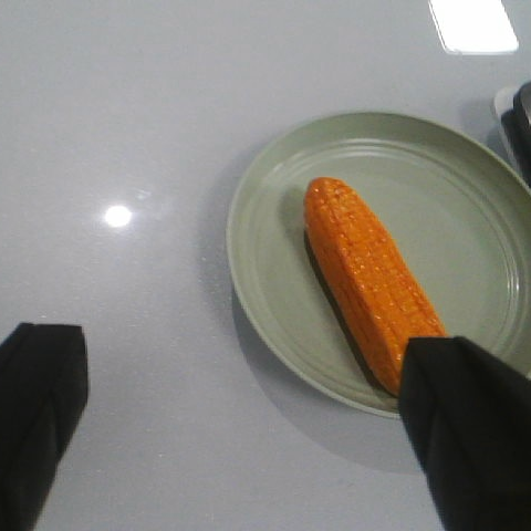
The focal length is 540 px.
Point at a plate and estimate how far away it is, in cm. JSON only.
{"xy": [472, 231], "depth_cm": 34.8}
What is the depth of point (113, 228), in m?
0.34
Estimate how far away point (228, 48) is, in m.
0.42
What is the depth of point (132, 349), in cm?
30.1
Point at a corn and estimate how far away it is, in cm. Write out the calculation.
Pixel: (386, 309)
Opposite edges: (335, 298), (403, 261)
Apparent size = sqrt((403 - 335)**2 + (298 - 261)**2) = 77 px
True size ~ 4.2 cm
Distance from the camera = focal length * true size / apparent size = 540 * 4.2 / 77 = 29.5 cm
